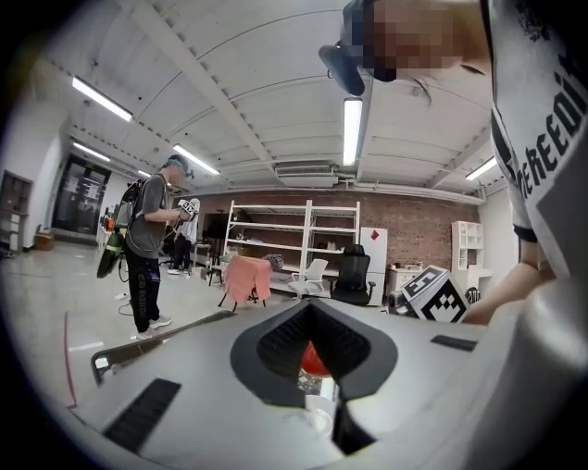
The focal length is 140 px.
**What distance is the surface at [296, 211] from the camera at in cm?**
306 cm

**Identify whichever of the surface at [356, 187] and the surface at [380, 304] lies farther from the camera.**
the surface at [356, 187]

**Does the surface at [381, 277] sit beyond the 100 cm mark from the camera?**
yep

**What's the camera depth reading for the surface at [394, 191] in cm?**
259 cm

**Say the depth of the surface at [189, 157]. Give it in cm.**
214 cm

**how far is it the surface at [394, 191] to the surface at [356, 187]
Give it in cm.**
88 cm

